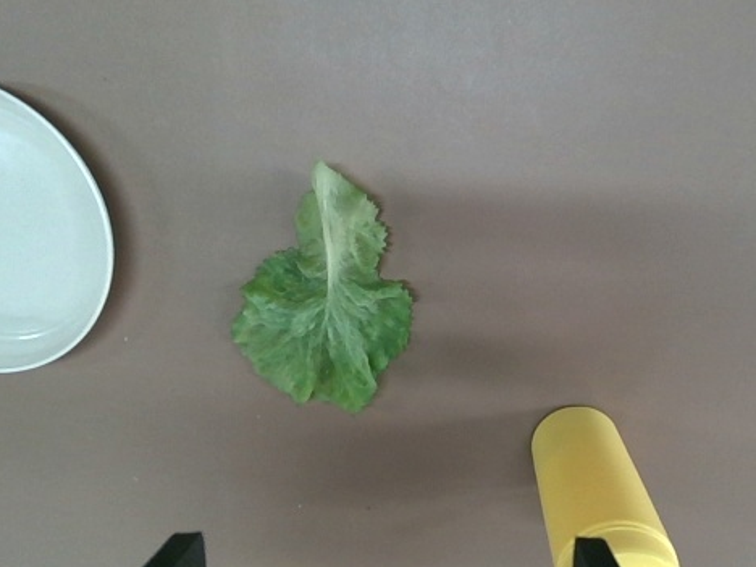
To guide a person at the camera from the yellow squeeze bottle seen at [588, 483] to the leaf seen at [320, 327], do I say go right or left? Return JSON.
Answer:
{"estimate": "left"}
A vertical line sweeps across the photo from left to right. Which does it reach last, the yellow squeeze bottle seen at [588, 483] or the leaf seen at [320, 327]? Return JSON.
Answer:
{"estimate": "the yellow squeeze bottle"}
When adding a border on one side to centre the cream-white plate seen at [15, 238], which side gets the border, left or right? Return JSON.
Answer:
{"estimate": "left"}
